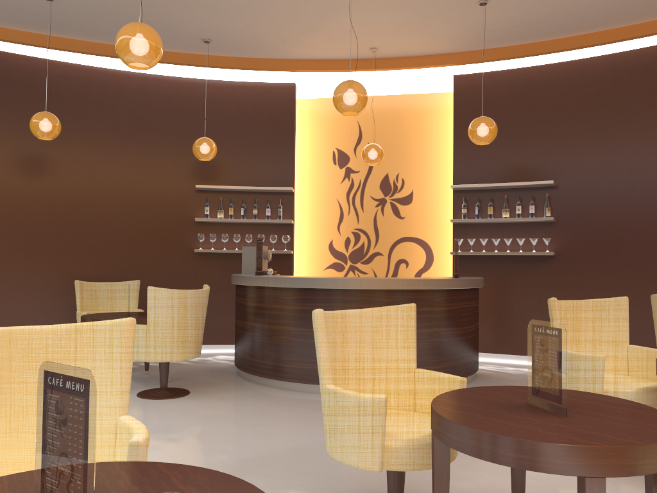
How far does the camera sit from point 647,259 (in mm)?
6540

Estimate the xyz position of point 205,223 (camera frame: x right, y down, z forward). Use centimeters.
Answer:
(-171, -32, 790)

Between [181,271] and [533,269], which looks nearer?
[533,269]

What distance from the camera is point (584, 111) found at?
6.98 metres

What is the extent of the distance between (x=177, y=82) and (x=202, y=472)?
23.7ft

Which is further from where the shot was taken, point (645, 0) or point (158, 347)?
point (645, 0)

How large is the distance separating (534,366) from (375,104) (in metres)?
6.93

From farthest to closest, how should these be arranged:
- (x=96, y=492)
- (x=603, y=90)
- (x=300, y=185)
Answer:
1. (x=300, y=185)
2. (x=603, y=90)
3. (x=96, y=492)

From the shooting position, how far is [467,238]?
7.54 meters

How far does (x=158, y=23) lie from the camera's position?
661cm

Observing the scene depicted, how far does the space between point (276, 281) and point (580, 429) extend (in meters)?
3.90

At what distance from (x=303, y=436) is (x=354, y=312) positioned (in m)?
1.47

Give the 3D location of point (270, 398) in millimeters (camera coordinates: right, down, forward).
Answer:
(-529, 1383, 5188)

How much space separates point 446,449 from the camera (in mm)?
2133

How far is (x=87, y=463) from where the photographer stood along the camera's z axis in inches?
42.1

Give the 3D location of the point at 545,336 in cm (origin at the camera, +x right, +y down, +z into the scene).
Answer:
(83, 34, 217)

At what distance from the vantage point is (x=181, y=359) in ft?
16.7

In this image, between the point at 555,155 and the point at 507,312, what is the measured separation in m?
2.07

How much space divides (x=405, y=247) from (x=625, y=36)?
384cm

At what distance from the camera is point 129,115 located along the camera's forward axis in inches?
301

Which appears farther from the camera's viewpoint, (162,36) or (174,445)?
(162,36)

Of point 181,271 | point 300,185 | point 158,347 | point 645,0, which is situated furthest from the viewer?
point 300,185

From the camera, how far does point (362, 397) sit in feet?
7.86
